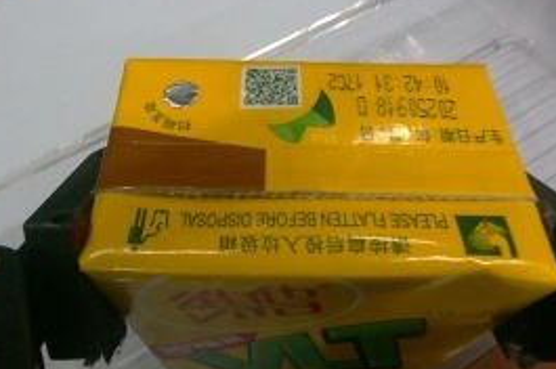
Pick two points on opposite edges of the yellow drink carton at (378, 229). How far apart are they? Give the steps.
Actual span ≈ 6.6 cm
Endpoints: (94, 223), (545, 233)
Span in pixels = √((545 − 94)² + (233 − 223)²) = 451 px
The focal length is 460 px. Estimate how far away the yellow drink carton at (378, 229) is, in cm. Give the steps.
Distance = focal length × actual span / span in pixels = 460 × 6.6 / 451 = 6.7 cm
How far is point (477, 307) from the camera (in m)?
0.073
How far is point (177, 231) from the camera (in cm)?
6.7
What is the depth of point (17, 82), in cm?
24.1
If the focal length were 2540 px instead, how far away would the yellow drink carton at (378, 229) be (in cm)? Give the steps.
Distance = focal length × actual span / span in pixels = 2540 × 6.6 / 451 = 37.2 cm
